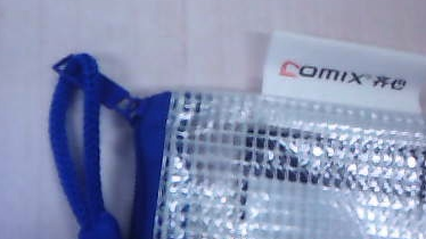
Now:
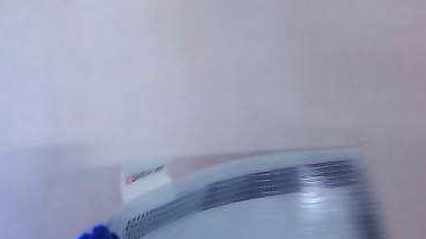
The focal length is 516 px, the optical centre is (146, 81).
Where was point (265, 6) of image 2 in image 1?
out of view
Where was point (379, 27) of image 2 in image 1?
out of view
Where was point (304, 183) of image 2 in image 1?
out of view
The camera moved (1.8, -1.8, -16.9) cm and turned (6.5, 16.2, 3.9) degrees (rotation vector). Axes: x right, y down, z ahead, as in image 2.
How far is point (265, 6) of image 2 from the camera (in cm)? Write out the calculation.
Match in image 1: out of view, so can't triangulate
Depth ≈ 36.1 cm
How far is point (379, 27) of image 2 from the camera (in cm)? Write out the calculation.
Match in image 1: out of view, so can't triangulate
Depth ≈ 37.5 cm
